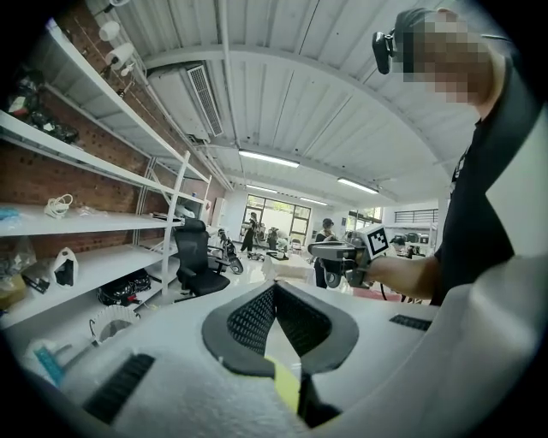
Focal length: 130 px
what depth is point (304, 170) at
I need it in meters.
3.510 meters, roughly.
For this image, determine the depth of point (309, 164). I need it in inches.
Around 111.0 inches.
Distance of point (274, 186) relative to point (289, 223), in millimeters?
Somewhere around 1518 millimeters.
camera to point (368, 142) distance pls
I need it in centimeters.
Somewhere near 174.3 centimeters.
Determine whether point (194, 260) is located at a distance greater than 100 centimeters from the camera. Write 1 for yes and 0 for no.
1
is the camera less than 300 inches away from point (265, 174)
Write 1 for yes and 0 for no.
1
